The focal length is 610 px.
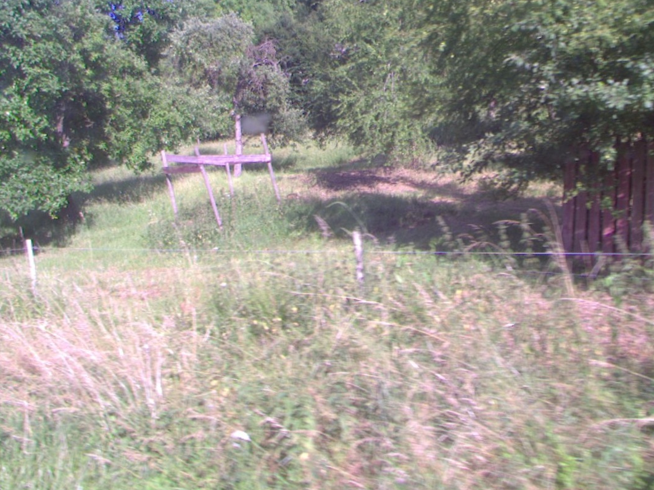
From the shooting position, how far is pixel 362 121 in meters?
15.4

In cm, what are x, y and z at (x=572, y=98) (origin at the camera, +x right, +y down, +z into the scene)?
(274, -157, 647)

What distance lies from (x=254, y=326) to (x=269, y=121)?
2569cm

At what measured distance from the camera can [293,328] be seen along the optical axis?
205 inches

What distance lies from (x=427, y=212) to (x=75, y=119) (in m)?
11.9

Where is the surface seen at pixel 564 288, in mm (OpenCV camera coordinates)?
(3136, 547, 7667)

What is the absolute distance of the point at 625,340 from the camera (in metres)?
5.82

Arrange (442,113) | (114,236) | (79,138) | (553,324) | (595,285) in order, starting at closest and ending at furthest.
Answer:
(553,324) < (595,285) < (442,113) < (114,236) < (79,138)

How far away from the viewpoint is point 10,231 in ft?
62.2

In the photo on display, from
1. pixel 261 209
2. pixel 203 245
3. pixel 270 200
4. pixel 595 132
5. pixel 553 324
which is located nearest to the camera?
pixel 553 324

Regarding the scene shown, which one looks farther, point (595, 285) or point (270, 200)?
point (270, 200)

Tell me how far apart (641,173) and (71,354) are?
22.9 ft

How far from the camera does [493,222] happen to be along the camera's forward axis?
11740mm

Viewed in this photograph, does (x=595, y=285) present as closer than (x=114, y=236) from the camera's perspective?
Yes

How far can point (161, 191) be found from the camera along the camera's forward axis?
2003cm

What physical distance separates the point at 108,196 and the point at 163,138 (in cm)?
526

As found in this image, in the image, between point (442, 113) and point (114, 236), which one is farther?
point (114, 236)

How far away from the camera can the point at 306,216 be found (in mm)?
12579

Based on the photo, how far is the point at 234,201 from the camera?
45.6 ft

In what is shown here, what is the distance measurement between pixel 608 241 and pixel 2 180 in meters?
12.9

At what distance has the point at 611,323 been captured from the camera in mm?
6425

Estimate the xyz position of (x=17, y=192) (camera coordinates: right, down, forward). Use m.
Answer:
(-6.66, -1.10, 14.15)

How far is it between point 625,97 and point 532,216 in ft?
19.8
